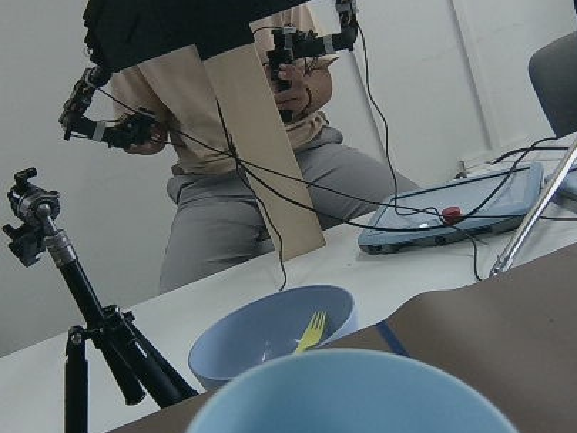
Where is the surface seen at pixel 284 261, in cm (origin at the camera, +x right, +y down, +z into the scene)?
(-0.8, 8.4, 123.5)

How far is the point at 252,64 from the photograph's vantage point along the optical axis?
1160 millimetres

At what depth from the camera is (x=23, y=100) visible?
2329 mm

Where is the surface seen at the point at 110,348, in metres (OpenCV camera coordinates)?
(-0.183, 0.135, 0.681)

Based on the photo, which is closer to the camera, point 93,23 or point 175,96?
point 93,23

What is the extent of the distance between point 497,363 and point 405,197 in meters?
0.75

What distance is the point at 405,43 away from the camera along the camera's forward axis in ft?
8.34

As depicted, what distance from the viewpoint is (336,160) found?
156.0cm

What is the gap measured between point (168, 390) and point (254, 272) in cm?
58.6

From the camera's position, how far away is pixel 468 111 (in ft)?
8.68

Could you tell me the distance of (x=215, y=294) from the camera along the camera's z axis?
3.965ft

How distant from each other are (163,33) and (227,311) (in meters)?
0.48

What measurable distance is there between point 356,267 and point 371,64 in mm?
1608

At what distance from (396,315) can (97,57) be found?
759 mm

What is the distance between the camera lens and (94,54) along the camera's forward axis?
1.14 meters

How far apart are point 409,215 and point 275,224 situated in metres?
0.24

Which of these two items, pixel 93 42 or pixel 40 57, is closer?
pixel 93 42

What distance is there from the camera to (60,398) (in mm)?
1009

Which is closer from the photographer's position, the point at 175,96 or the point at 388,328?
the point at 388,328

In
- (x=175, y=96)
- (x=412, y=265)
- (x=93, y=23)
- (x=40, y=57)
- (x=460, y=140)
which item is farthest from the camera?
(x=460, y=140)

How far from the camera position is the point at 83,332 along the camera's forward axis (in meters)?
0.68

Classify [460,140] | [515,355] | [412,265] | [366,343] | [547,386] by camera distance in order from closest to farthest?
[547,386], [515,355], [366,343], [412,265], [460,140]

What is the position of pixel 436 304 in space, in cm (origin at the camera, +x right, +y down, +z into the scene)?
(14.2, 8.4, 63.1)
